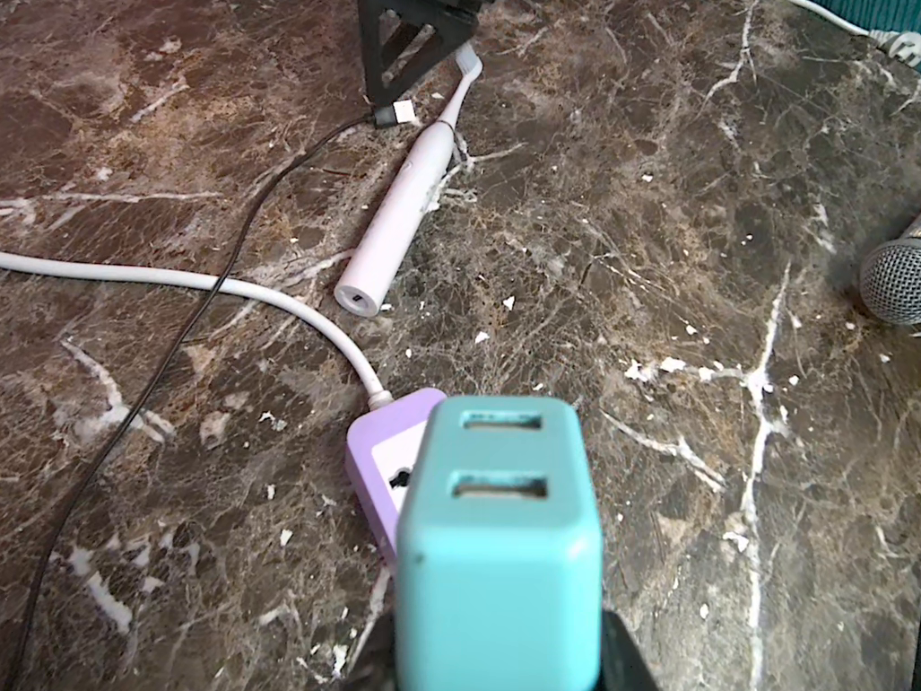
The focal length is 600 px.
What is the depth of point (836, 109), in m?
0.518
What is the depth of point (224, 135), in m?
0.370
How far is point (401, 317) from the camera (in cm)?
33.0
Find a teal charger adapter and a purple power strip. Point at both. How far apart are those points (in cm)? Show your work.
Teal charger adapter: at (497, 622), depth ≈ 7.2 cm
Purple power strip: at (384, 439), depth ≈ 26.0 cm
Difference in the image plane ≈ 5.4 cm
Depth difference = 26.0 - 7.2 = 18.8 cm
Straight-line distance = sqrt(difference in the image plane^2 + depth difference^2) = sqrt(5.4^2 + 18.8^2) = 19.6 cm
